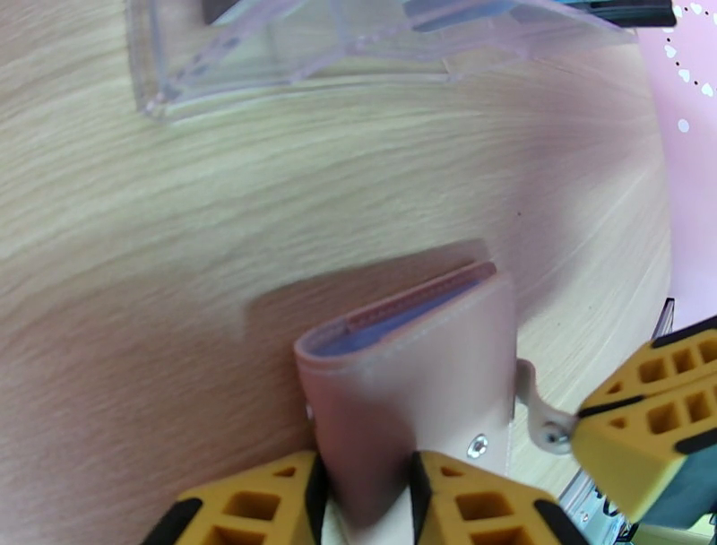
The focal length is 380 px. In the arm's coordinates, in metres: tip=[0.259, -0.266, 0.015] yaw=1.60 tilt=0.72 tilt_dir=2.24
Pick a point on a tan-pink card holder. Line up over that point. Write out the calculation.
Tan-pink card holder: at (421, 358)
Where the gripper would land: (370, 464)
Gap right in the picture ≈ 0.008 m
Gap up in the picture ≈ 0.031 m
Picture right, in the arm's axes = (cos(yaw), sin(yaw)) = (cos(1.60), sin(1.60)) = (-0.029, 1.000)
Picture up, in the arm's axes = (-sin(yaw), cos(yaw)) = (-1.000, -0.029)
Move = gap right × picture right + gap up × picture up = 0.008 × (-0.029, 1.000) + 0.031 × (-1.000, -0.029) = (-0.031, 0.007) m
Target = tip + move = (0.259, -0.266) + (-0.031, 0.007) = (0.228, -0.259) m
Length of the move = √((-0.031)² + 0.007²) = 0.032 m
Already lined up (within 0.02 m)? 0.032 ≥ 0.02, so no
